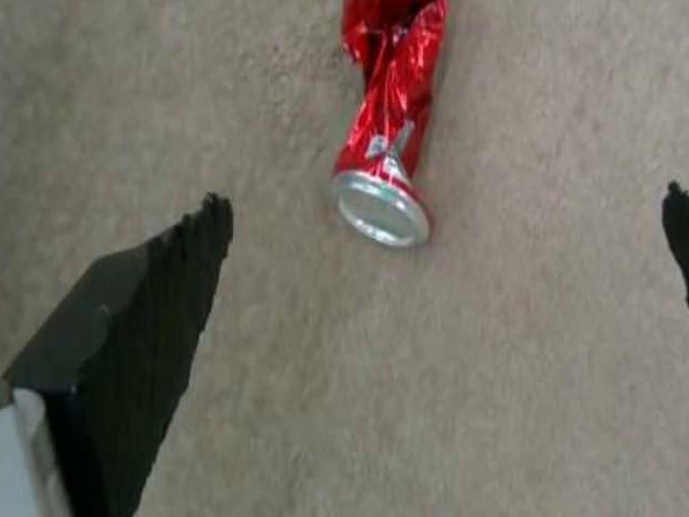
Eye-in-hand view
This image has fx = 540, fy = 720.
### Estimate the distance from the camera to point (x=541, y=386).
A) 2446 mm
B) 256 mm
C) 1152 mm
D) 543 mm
B

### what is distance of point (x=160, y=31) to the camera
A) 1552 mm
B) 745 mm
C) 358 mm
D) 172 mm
C

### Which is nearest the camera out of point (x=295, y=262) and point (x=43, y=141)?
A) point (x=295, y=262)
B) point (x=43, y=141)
A

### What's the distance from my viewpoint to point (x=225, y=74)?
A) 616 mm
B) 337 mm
B

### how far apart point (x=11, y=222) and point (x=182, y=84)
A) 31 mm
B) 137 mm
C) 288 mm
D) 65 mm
B

